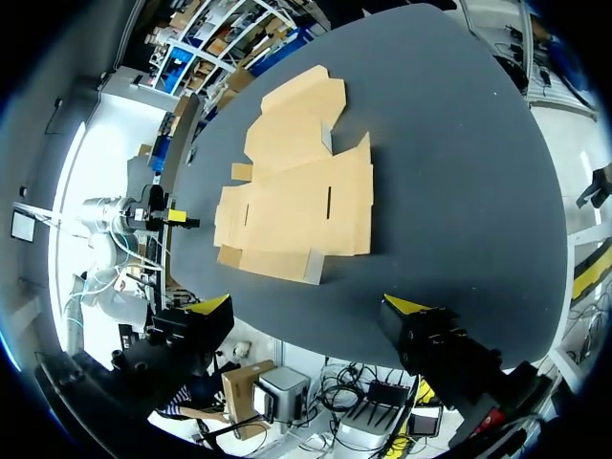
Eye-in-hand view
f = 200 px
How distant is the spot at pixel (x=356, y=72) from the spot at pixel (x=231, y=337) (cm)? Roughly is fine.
approximately 208 cm
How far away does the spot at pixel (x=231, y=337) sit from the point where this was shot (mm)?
approximately 1652 mm
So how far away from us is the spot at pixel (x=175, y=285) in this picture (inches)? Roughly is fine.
approximately 56 in
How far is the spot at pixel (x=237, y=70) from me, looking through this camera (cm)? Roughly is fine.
approximately 182 cm
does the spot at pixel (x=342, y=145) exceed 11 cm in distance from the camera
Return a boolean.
true
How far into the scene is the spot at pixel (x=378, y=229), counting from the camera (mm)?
approximately 218 mm
